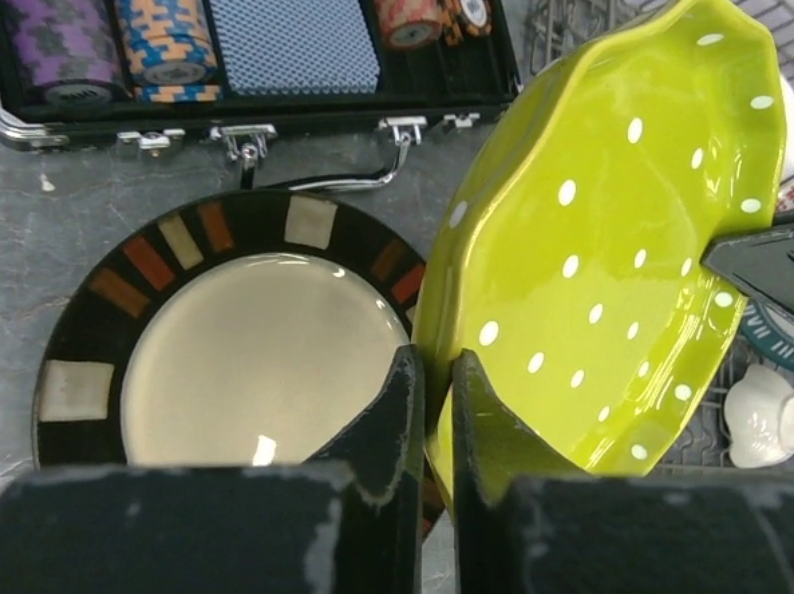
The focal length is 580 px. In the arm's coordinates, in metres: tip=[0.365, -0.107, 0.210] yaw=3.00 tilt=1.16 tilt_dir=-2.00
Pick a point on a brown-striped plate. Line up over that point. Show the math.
Brown-striped plate: at (233, 325)
Going straight down, the gripper lands at: (248, 384)
Gap right in the image ≈ -0.010 m
Gap up in the image ≈ 0.030 m
Image right, in the arm's axes = (cos(yaw), sin(yaw)) = (cos(3.00), sin(3.00)) = (-0.990, 0.141)
Image up, in the arm's axes = (-sin(yaw), cos(yaw)) = (-0.141, -0.990)
Move = gap right × image right + gap up × image up = -0.010 × (-0.990, 0.141) + 0.030 × (-0.141, -0.990) = (0.006, -0.031) m
Target = tip + move = (0.365, -0.107) + (0.006, -0.031) = (0.371, -0.138) m
Length of the move = √(0.006² + (-0.031)²) = 0.032 m
Already lined up (within 0.02 m)? 0.032 ≥ 0.02, so no
